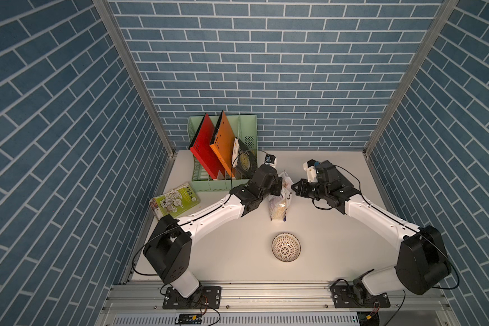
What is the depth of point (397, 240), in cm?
46.2
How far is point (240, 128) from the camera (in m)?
1.051
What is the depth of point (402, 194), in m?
0.981
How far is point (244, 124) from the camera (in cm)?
104.2
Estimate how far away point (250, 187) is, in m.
0.645
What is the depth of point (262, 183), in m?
0.629
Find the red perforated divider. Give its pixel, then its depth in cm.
(199, 144), 86.5 cm
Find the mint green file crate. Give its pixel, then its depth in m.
(243, 127), 1.056 m
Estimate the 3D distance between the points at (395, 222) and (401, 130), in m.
0.680
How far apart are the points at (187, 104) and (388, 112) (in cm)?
101.4
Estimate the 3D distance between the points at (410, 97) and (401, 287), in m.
0.818
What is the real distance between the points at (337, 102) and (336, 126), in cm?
15.4
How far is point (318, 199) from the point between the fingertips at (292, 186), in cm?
14.3
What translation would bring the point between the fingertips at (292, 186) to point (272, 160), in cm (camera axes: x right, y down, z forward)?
-8.8, -10.4, -13.3
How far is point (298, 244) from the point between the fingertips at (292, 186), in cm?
23.4
